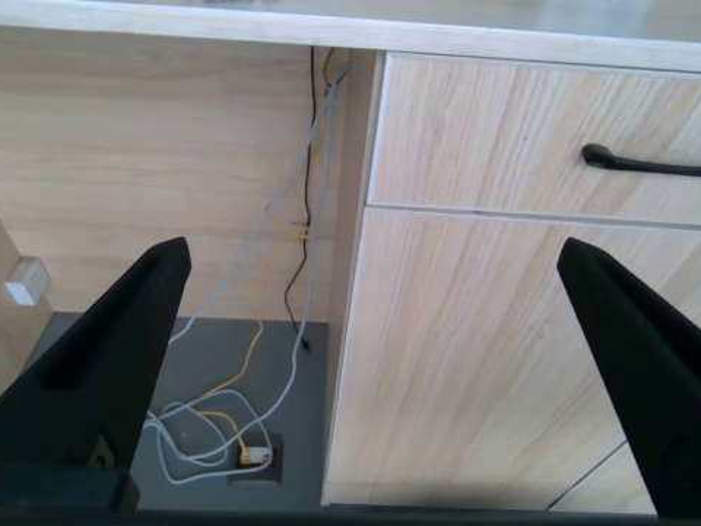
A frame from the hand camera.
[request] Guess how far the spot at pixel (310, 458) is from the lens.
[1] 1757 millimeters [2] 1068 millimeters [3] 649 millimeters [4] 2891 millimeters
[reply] [2] 1068 millimeters
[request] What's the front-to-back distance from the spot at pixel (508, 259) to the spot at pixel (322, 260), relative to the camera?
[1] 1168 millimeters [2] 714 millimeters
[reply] [2] 714 millimeters
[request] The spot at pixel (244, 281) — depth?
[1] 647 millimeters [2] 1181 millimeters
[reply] [2] 1181 millimeters
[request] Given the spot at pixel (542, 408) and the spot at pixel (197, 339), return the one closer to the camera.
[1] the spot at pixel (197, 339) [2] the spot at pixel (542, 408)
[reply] [2] the spot at pixel (542, 408)
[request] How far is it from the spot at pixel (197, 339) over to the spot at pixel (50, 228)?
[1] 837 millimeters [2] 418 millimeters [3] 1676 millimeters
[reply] [2] 418 millimeters
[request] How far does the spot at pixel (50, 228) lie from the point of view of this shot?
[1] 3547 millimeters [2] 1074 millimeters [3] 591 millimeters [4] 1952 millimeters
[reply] [2] 1074 millimeters
